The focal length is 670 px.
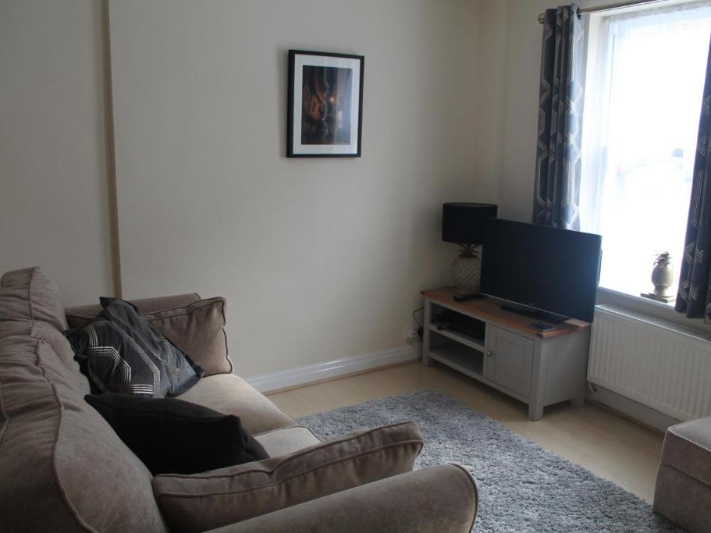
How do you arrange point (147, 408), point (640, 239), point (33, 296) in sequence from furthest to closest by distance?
point (640, 239) → point (33, 296) → point (147, 408)

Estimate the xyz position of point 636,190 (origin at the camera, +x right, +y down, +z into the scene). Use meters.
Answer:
(1.53, -0.42, 3.61)

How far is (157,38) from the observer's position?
3.29 m

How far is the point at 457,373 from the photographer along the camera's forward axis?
4.32 meters

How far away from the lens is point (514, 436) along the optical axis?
342cm

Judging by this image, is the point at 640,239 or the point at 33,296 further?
the point at 640,239

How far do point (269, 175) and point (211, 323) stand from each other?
1.09 meters

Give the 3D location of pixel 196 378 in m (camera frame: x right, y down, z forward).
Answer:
(-0.67, 0.47, 2.81)

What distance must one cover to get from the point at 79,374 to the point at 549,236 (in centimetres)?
254

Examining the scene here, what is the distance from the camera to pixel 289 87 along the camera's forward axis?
3674 millimetres

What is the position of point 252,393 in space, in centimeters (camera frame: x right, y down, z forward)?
(-43, 53, 278)

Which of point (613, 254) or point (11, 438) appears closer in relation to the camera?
point (11, 438)

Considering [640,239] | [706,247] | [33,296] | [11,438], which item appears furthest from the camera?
[640,239]

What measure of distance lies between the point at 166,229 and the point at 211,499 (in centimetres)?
228

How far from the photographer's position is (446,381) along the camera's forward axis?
4.19 metres

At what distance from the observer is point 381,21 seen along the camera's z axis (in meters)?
3.95

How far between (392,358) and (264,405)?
1.87 meters

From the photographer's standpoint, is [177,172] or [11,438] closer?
[11,438]

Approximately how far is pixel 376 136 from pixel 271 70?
79cm

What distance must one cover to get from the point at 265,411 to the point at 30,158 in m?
1.66

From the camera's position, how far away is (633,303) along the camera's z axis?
141 inches

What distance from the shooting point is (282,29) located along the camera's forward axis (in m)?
3.62

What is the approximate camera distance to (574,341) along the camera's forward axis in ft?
12.1
